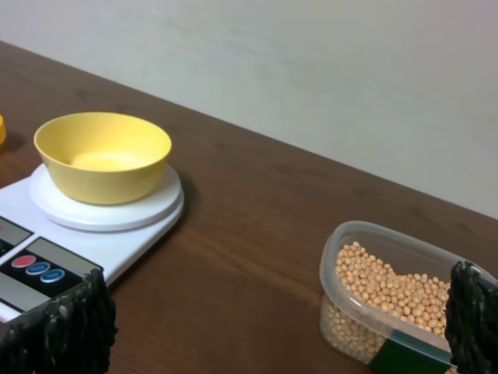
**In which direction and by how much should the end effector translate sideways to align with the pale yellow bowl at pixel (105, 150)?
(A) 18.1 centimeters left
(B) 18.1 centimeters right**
A

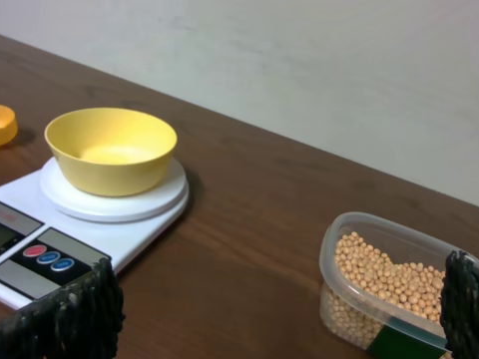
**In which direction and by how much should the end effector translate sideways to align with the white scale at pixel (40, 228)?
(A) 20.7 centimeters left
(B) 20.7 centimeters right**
A

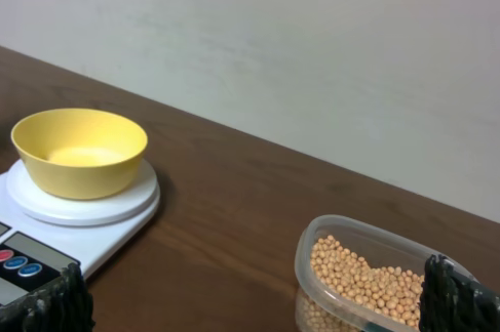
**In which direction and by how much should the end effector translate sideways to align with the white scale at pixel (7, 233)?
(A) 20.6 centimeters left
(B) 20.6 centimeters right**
A

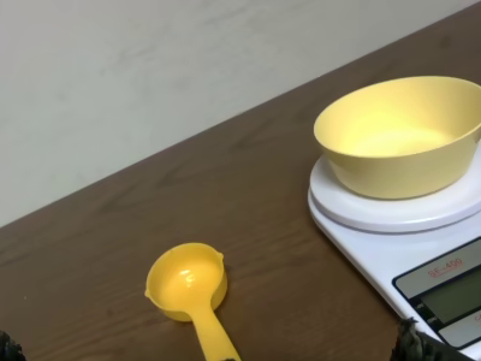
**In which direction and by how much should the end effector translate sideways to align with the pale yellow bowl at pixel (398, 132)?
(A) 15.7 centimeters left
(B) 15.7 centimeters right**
B

